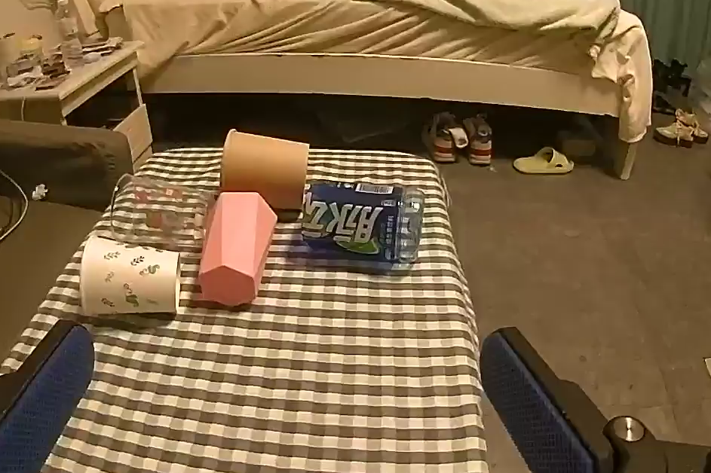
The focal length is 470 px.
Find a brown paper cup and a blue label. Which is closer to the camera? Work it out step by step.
Brown paper cup: pixel (266, 160), depth ≈ 47.7 cm
Blue label: pixel (361, 228), depth ≈ 41.3 cm
Compare the depths: 41.3 < 47.7
Closer to the camera: blue label
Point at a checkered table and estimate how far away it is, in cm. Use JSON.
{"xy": [259, 440], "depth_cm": 29.0}
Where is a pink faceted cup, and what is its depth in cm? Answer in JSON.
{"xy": [237, 248], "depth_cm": 39.2}
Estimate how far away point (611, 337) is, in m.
0.88
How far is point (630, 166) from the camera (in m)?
1.39
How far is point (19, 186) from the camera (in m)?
0.95
